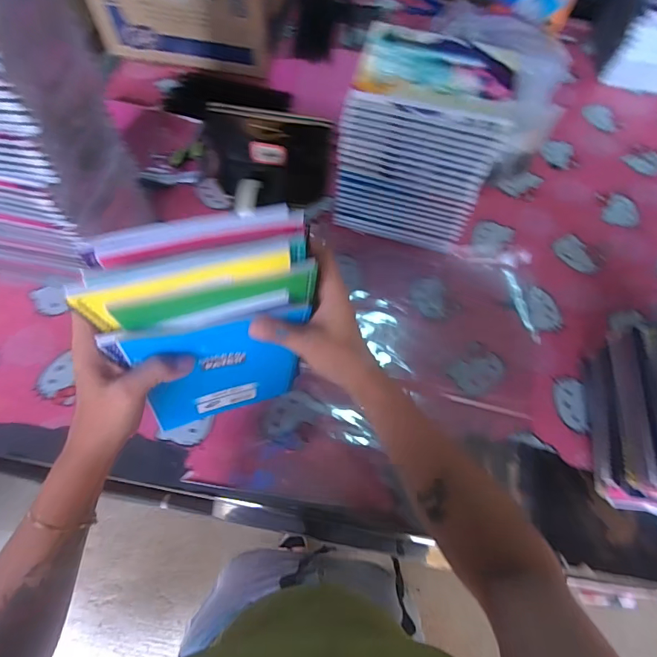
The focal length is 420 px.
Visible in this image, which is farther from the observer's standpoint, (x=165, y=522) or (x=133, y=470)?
(x=165, y=522)

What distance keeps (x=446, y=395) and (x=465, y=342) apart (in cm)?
8.8

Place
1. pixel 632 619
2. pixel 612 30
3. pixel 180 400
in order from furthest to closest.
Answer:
pixel 632 619, pixel 612 30, pixel 180 400

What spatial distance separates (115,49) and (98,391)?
887 millimetres

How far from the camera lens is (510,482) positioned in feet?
1.844

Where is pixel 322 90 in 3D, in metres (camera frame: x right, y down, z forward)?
(-0.012, -0.505, 0.893)

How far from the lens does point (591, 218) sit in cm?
77.2

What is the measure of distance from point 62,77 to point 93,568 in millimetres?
1333

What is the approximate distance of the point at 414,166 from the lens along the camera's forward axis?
600 mm

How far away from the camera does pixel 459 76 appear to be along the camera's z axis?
1.737 ft

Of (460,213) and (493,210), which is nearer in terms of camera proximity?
(460,213)

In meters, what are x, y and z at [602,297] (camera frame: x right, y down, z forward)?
(0.453, -0.051, 0.697)

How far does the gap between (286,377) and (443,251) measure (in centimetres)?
37.7

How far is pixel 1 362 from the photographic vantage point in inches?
23.80

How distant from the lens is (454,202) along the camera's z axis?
62.4 cm

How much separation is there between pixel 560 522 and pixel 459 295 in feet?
1.125

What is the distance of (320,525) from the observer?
58.7cm

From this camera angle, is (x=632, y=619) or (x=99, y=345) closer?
(x=99, y=345)

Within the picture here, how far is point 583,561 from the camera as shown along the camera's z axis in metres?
0.523

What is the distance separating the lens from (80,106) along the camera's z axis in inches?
18.14

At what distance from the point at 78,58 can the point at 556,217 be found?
2.491 ft

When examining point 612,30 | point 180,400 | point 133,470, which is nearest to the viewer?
point 180,400

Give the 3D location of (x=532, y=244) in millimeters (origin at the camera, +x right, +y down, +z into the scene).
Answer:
(361, -148, 744)
